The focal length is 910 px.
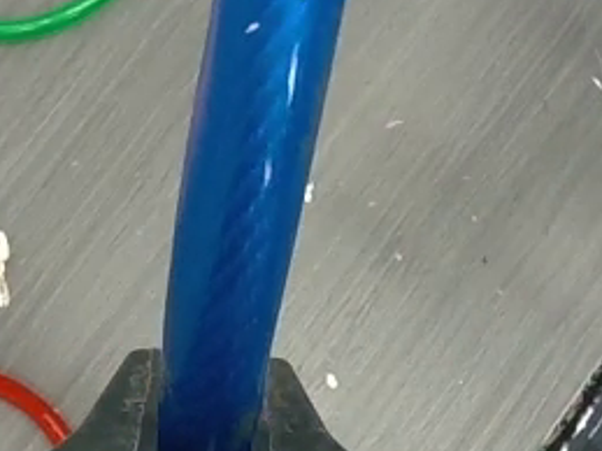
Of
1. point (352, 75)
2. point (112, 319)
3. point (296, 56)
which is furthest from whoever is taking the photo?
point (352, 75)

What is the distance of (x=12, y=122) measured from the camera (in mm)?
504

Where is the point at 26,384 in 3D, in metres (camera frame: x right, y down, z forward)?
(-0.150, 0.087, 0.484)

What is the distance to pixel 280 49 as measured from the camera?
0.294ft

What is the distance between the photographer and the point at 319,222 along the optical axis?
522 mm

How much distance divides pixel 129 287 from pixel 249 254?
415 millimetres

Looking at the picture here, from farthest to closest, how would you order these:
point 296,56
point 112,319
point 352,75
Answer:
point 352,75, point 112,319, point 296,56

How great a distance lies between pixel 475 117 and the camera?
54.5 centimetres

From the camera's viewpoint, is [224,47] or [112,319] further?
[112,319]

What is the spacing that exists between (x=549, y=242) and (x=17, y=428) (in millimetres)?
318

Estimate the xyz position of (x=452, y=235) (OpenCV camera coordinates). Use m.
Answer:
(0.085, 0.006, 0.532)

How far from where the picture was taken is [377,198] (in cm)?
52.9

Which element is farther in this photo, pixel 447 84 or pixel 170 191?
pixel 447 84

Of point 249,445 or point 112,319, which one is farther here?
point 112,319

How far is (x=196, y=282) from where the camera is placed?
99 mm

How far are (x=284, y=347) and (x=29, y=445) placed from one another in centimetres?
15.0

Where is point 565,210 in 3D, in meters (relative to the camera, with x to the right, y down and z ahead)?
(0.152, -0.008, 0.545)

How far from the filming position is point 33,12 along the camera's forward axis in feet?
1.687

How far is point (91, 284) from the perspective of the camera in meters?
0.498

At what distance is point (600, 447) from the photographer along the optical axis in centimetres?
52.7

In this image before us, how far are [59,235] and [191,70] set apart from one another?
4.75 inches

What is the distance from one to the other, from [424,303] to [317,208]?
0.081 meters

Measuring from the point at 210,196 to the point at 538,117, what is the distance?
1.580 ft
